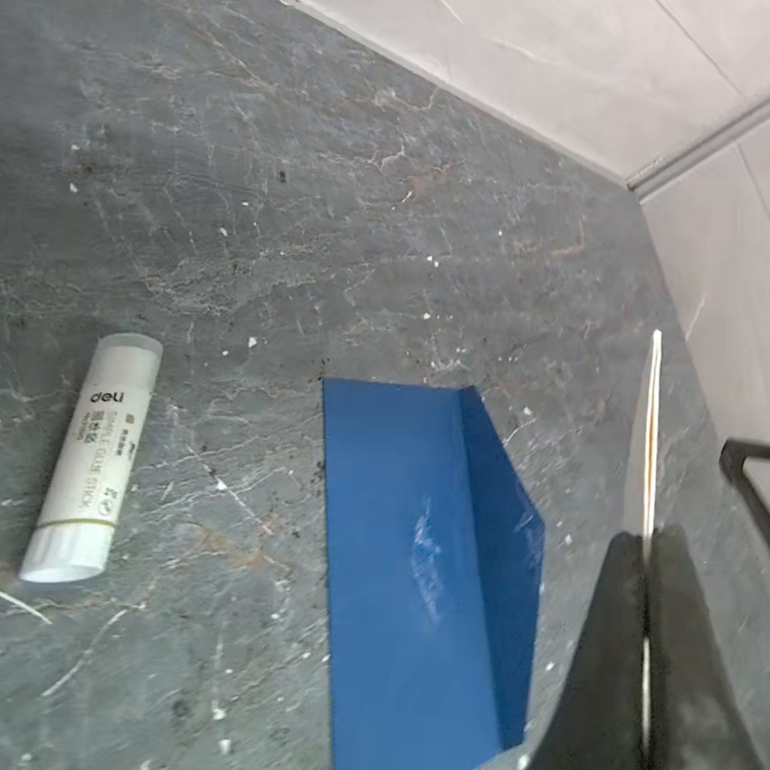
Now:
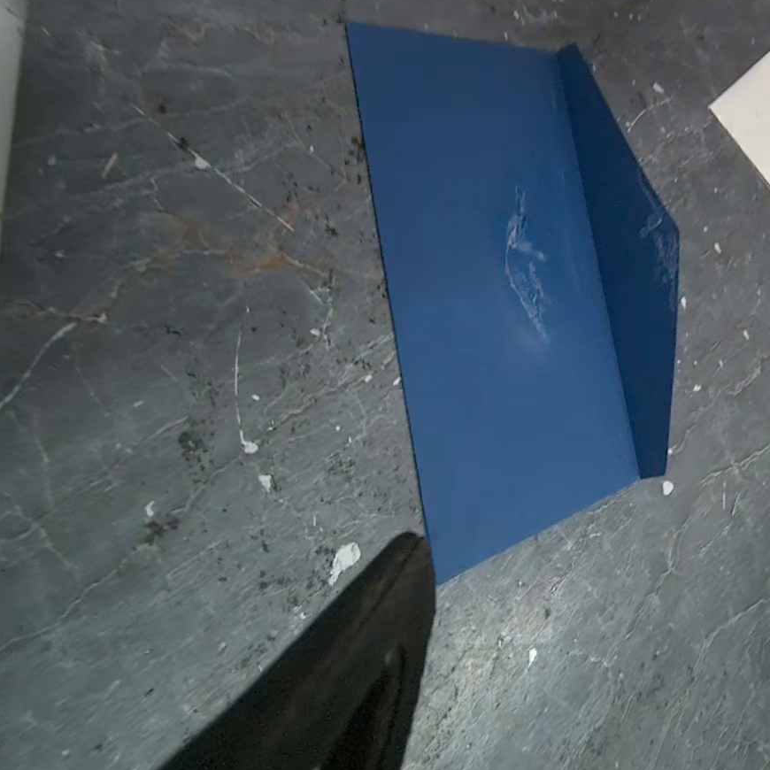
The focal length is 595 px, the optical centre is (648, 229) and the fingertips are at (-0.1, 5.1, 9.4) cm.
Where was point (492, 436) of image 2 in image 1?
[390, 708]
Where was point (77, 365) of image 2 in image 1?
[121, 644]
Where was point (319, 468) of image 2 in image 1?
[263, 734]
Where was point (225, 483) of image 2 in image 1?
[198, 746]
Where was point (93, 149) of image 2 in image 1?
[159, 479]
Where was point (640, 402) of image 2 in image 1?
[505, 678]
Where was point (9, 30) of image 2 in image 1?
[145, 405]
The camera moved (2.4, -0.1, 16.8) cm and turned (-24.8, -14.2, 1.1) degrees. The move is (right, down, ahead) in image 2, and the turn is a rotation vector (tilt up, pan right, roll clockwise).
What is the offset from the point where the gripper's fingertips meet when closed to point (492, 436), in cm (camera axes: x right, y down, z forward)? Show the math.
Same point in image 1: (390, 708)
Lens distortion: small
Corrected for the turn = (390, 708) rotated by (24.8, 14.2, -1.1) degrees = (589, 364)
Shift in x = 589 - 492 = 97 px
Pixels from centre = 589 - 648 = -59 px
Depth = (focal length × move right - pixels from centre × move ahead) / shift = (595 × 2.4 - (-59) × 16.8) / 97 = (1428 - (-991.2)) / 97 = 2419.2 / 97 = 24.9 cm
Right of the camera ≈ -6.5 cm
Down from the camera ≈ 8.1 cm
From the fingertips = (right, down, depth) - fingertips = (-6.5, 8.1, 24.9) - (-0.1, 5.1, 9.4) = (-6.4, 3.0, 15.5) cm
If I closed now, would that point be between the fingertips? no
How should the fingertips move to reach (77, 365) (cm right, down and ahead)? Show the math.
Same point in image 1: (121, 644)
Lens distortion: small
Corrected for the turn = (121, 644) rotated by (24.8, 14.2, -1.1) degrees = (400, 309)
Shift in x = 400 - 77 = 323 px
Pixels from centre = 400 - 648 = -248 px
Depth = (focal length × move right - pixels from centre × move ahead) / shift = (595 × 2.4 - (-248) × 16.8) / 323 = (1428 - (-4166.4)) / 323 = 5594.4 / 323 = 17.3 cm
Right of the camera ≈ -16.6 cm
Down from the camera ≈ 3.8 cm
From the fingertips = (right, down, depth) - fingertips = (-16.6, 3.8, 17.3) - (-0.1, 5.1, 9.4) = (-16.5, -1.3, 7.9) cm
If I closed now, would that point be between the fingertips? no
